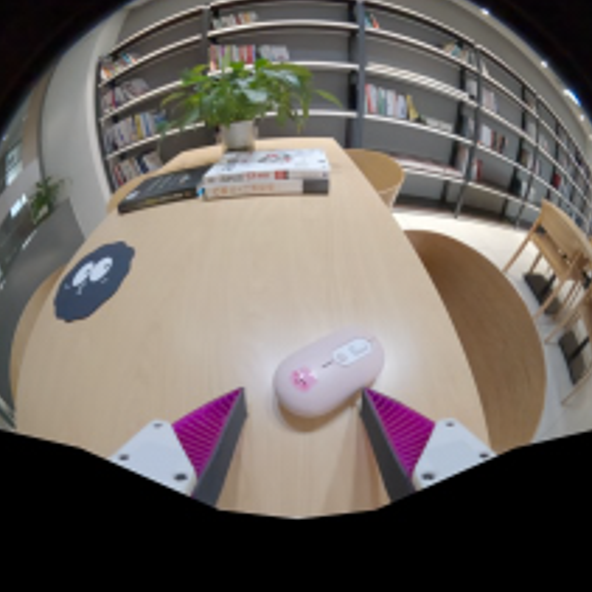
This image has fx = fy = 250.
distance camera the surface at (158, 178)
Maybe 56.1 cm.
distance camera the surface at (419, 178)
Maybe 200.2 cm.
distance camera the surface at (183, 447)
Maybe 8.2 cm.
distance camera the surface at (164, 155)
Maybe 178.5 cm.
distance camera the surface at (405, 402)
Maybe 19.2 cm.
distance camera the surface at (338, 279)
Maybe 30.0 cm.
